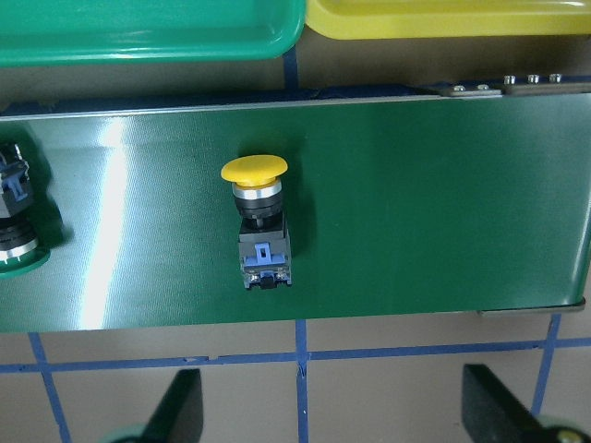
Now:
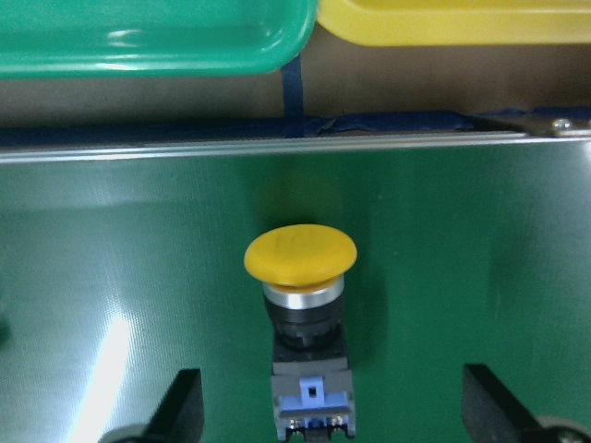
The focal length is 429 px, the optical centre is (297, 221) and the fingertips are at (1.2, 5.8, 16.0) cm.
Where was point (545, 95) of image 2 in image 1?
[466, 72]
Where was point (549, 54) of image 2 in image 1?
[468, 44]
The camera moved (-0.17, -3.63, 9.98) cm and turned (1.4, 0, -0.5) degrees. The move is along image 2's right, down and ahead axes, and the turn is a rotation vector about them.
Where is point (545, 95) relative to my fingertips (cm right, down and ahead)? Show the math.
Match in image 1: (466, 72)
Lens distortion: small
Without the rotation = (466, 72) rotated by (-1.4, 0, 0.5) degrees = (466, 85)
Disparity in x = 466 − 545 = -79 px
Pixels from centre = 466 − 297 = 169 px
Depth = (focal length × move right − pixels from centre × move ahead) / disparity = (429 × (-0.17) − 169 × 9.98) / (-79) = (-72.93 − 1686.62) / (-79) = -1759.55 / (-79) = 22.3 cm
Right of the camera = (x − centre x) × depth / focal length = (545 − 297) × 22.3 / 429 = 12.9 cm
Down from the camera = (y − centre y) × depth / focal length = (95 − 221) × 22.3 / 429 = -6.5 cm
Offset = (right, down, depth) − fingertips = (12.9, -6.5, 22.3) − (1.2, 5.8, 16.0) = (11.7, -12.3, 6.3) cm
Between the fingers? no
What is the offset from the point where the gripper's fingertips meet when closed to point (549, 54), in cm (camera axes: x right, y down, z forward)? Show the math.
Match in image 1: (468, 44)
Lens distortion: small
Without the rotation = (468, 44) rotated by (-1.4, 0, 0.5) degrees = (468, 58)
Disparity in x = 468 − 549 = -81 px
Pixels from centre = 468 − 297 = 171 px
Depth = (focal length × move right − pixels from centre × move ahead) / disparity = (429 × (-0.17) − 171 × 9.98) / (-81) = (-72.93 − 1706.58) / (-81) = -1779.51 / (-81) = 22.0 cm
Right of the camera = (x − centre x) × depth / focal length = (549 − 297) × 22.0 / 429 = 12.9 cm
Down from the camera = (y − centre y) × depth / focal length = (54 − 221) × 22.0 / 429 = -8.6 cm
Offset = (right, down, depth) − fingertips = (12.9, -8.6, 22.0) − (1.2, 5.8, 16.0) = (11.7, -14.4, 6.0) cm
Between the fingers? no
